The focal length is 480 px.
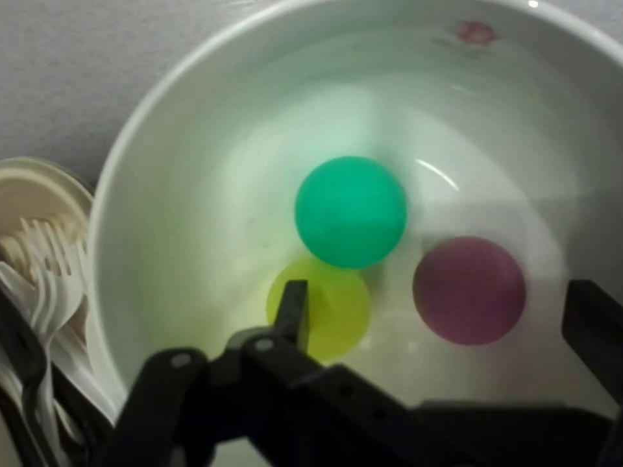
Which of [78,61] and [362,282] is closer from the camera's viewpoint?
[362,282]

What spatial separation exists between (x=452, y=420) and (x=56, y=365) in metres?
0.217

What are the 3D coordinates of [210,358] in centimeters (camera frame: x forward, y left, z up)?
(19.0, 3.9, -4.9)

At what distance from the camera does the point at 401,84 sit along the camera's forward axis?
0.508ft

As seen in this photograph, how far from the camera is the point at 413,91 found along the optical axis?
0.157 meters

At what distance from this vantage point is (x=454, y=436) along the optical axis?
0.270 feet

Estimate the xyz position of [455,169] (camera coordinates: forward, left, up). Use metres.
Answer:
(0.179, -0.055, 0.024)

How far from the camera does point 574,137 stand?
0.439 feet

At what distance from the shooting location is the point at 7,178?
6.84 inches

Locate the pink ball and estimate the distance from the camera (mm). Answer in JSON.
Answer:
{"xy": [470, 291], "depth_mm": 183}

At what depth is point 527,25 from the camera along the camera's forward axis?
105 millimetres

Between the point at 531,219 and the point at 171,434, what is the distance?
5.71 inches

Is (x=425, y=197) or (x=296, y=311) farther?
(x=425, y=197)

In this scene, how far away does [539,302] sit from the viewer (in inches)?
7.14

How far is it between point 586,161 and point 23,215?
0.221 metres

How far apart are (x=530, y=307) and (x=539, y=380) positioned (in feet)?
0.091

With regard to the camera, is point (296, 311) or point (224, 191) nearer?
point (296, 311)

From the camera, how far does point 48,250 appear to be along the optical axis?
0.745ft
